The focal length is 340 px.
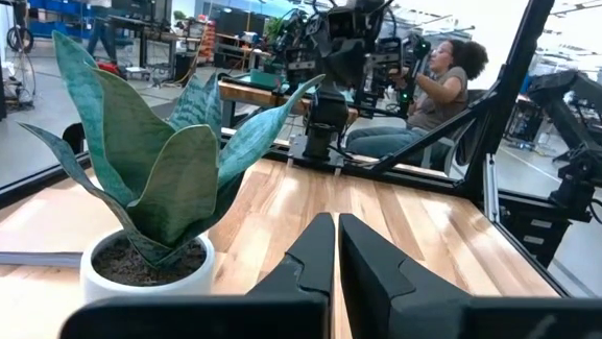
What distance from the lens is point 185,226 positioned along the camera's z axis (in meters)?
0.247

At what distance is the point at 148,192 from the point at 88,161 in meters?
0.460

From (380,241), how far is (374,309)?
20 millimetres

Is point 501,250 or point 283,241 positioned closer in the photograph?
point 283,241

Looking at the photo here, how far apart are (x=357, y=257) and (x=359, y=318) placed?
0.015 metres

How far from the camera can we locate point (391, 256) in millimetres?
74

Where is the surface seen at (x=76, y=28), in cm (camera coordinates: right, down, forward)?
(-318.1, -200.0, 487.9)

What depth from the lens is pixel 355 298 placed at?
0.081 meters

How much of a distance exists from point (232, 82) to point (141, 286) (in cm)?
170.2

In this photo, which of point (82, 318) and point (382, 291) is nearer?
point (82, 318)

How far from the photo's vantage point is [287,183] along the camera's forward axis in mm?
657

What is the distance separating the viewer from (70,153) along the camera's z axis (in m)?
0.202

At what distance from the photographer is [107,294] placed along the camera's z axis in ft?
0.785

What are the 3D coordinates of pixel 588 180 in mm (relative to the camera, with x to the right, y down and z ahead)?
(632, 25, 710)

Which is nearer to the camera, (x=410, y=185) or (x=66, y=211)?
(x=66, y=211)

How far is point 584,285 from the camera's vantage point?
219.3 cm

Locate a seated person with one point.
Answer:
(439, 82)

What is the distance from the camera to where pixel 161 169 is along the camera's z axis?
0.173m
